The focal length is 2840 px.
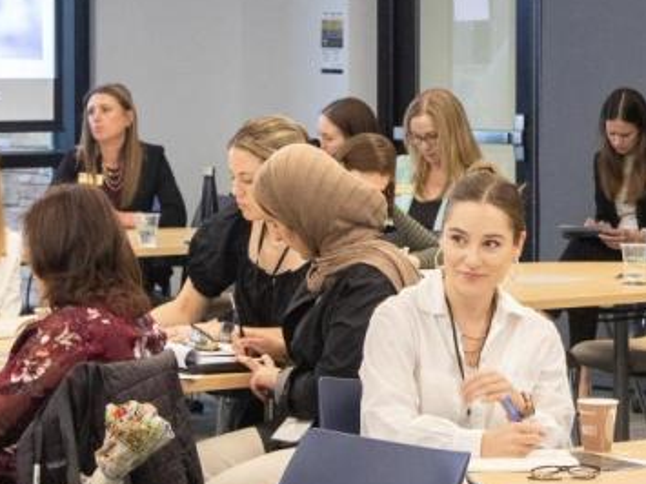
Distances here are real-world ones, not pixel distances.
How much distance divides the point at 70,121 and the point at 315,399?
7.18 m

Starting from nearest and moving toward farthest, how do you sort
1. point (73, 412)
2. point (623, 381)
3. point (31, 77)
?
point (73, 412), point (623, 381), point (31, 77)

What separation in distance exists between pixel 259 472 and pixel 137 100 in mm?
7660

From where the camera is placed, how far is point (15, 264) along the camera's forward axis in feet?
24.8

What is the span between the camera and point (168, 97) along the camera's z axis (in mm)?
13442

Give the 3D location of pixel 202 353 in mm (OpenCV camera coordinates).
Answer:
(-292, 273, 6944)

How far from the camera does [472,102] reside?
12.8 meters

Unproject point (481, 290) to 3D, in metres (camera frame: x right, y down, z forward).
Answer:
(0.32, 0.10, 5.69)

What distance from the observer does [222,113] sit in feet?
44.7

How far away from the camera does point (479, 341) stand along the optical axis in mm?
5708

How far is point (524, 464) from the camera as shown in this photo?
5.08 metres

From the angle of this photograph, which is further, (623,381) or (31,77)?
(31,77)

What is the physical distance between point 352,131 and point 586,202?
8.44 ft

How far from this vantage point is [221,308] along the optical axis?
8.98 metres

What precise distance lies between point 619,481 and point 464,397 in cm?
75

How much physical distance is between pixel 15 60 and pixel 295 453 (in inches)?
331

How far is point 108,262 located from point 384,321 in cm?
58

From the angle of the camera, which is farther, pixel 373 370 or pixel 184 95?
pixel 184 95

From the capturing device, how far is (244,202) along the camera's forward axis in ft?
24.2

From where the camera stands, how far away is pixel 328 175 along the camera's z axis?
21.3 feet

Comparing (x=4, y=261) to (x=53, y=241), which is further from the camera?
(x=4, y=261)

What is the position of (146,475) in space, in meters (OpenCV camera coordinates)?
(-0.33, 0.44, 5.38)

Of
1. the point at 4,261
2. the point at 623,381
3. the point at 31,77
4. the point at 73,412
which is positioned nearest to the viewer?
the point at 73,412
